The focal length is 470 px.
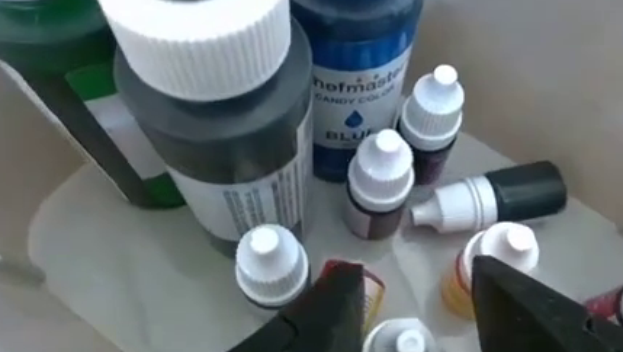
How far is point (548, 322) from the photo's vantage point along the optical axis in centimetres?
6.7

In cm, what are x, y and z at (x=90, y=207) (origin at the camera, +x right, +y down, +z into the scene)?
(-7.2, 1.1, 16.6)

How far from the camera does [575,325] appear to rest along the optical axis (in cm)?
6.5

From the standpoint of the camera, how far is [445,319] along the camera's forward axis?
0.472 feet

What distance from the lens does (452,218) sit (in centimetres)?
14.6

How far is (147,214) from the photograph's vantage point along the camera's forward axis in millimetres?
164

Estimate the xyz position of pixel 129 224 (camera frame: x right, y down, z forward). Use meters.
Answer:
(-0.059, 0.016, 0.162)

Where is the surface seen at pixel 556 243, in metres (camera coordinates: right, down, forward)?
(0.084, 0.023, 0.151)

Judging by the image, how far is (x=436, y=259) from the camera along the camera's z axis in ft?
0.499

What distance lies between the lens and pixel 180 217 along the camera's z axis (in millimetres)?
163

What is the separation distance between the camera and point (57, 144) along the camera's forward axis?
171mm

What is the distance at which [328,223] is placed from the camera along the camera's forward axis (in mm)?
160
